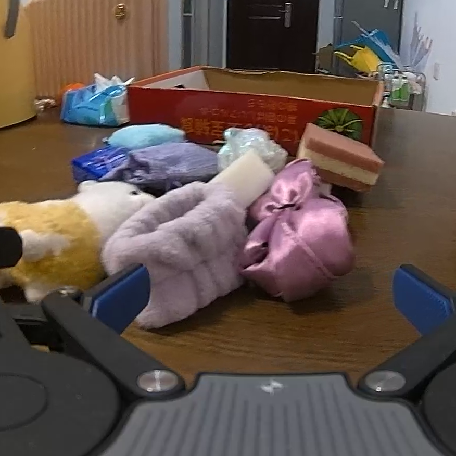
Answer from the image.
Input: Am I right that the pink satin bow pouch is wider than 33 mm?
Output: yes
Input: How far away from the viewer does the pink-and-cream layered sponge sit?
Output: about 323 mm
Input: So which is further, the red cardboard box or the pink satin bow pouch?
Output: the red cardboard box
